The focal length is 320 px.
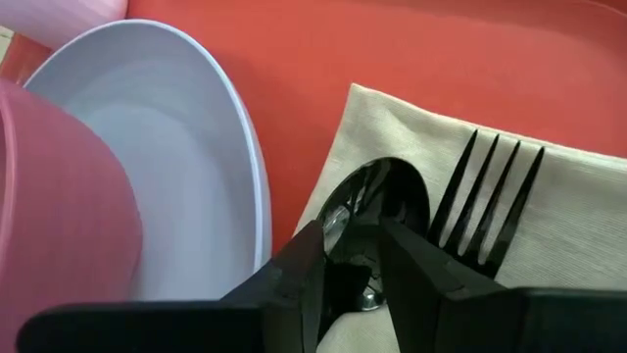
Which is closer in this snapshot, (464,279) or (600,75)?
(464,279)

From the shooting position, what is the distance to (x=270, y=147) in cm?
16.6

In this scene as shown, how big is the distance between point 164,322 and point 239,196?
12.5cm

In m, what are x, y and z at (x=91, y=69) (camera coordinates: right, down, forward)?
(-0.151, -0.072, 0.208)

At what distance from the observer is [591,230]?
3.79 inches

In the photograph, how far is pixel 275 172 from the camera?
161mm

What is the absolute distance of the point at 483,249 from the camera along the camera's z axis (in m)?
0.11

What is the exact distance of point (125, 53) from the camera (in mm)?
193

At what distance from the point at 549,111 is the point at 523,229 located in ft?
0.16

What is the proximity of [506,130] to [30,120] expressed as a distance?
17.6 centimetres

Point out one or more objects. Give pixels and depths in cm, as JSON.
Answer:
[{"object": "tan napkin", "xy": [579, 226], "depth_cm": 9.8}, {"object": "fork", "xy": [479, 241], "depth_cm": 11.1}, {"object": "dark spoon", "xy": [377, 196], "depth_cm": 12.3}]

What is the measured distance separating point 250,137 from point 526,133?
0.11 metres

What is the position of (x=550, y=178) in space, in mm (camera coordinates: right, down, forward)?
(75, 0, 103)

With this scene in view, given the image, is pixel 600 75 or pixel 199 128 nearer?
pixel 600 75

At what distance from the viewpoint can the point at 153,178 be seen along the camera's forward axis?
0.19 metres

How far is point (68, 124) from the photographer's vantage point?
0.13 metres

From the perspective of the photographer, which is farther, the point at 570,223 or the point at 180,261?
the point at 180,261

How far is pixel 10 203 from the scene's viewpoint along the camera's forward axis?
0.316 ft
